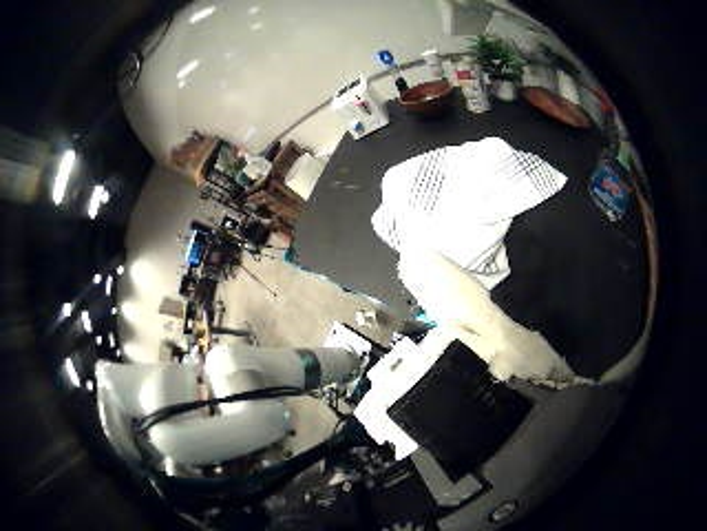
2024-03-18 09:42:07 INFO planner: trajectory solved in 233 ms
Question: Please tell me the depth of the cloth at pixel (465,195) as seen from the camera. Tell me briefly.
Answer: That's 0.25 m.

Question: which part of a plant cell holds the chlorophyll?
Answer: the chloroplasts

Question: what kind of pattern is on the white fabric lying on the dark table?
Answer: thin dark stripes

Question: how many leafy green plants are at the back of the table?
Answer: one

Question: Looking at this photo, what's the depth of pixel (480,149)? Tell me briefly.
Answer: 0.24 m from the camera.

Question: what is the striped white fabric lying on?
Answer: a dark tabletop

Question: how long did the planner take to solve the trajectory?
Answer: it took 233 ms.

